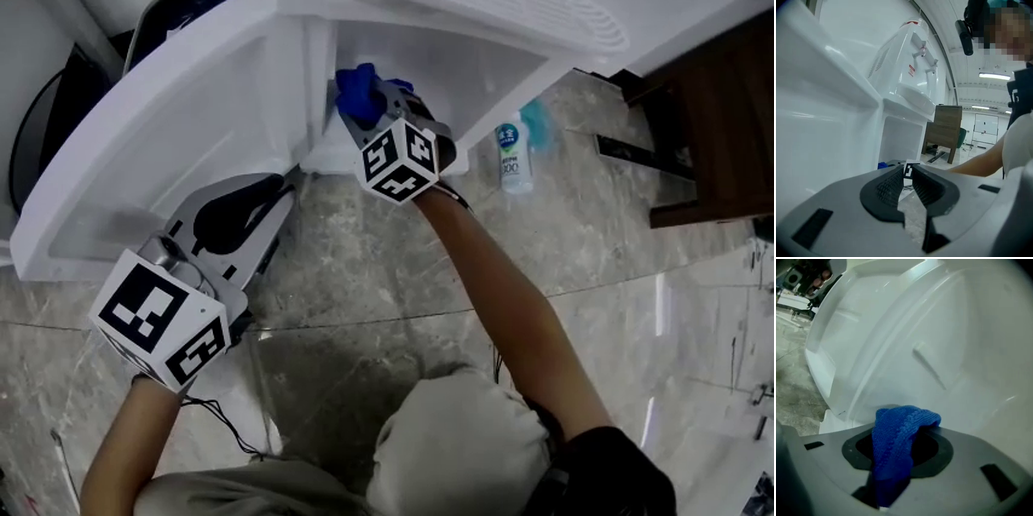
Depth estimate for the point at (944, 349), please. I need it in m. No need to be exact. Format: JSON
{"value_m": 0.09}

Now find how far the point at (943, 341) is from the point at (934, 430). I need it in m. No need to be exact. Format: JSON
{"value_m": 0.11}

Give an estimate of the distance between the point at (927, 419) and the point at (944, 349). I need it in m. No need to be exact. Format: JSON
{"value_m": 0.09}

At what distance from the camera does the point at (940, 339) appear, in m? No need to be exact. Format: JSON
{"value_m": 0.08}

